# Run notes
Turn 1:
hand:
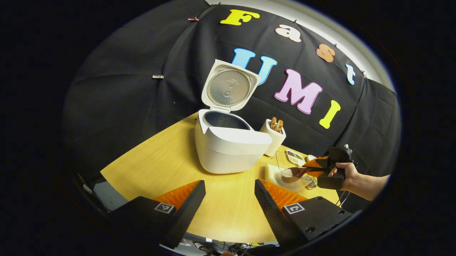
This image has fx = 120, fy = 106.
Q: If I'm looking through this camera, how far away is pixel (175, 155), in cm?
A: Maybe 38.9 cm.
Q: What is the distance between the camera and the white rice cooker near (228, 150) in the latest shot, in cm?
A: The camera is 29.7 cm from the white rice cooker near (228, 150) in the latest shot.
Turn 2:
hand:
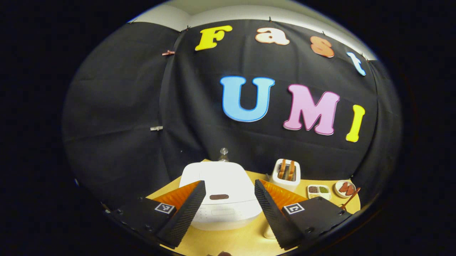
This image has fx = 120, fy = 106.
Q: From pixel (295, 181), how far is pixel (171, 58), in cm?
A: 119.3 cm
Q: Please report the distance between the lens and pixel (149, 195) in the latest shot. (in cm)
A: Approximately 35.1 cm.
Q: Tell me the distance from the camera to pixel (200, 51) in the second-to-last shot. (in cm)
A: I'd say 61.8 cm.
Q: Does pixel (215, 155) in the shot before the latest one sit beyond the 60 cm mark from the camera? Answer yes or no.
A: no
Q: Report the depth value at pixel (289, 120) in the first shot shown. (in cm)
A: Maybe 79.0 cm.
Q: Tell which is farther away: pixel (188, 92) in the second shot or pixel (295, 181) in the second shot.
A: Pixel (188, 92) in the second shot, it's more distant.
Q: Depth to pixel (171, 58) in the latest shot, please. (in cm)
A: 65.7 cm, roughly.
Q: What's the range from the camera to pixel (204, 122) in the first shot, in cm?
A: About 39.9 cm from the camera.
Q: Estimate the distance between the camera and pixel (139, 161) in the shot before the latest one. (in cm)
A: Estimated at 28.4 cm.
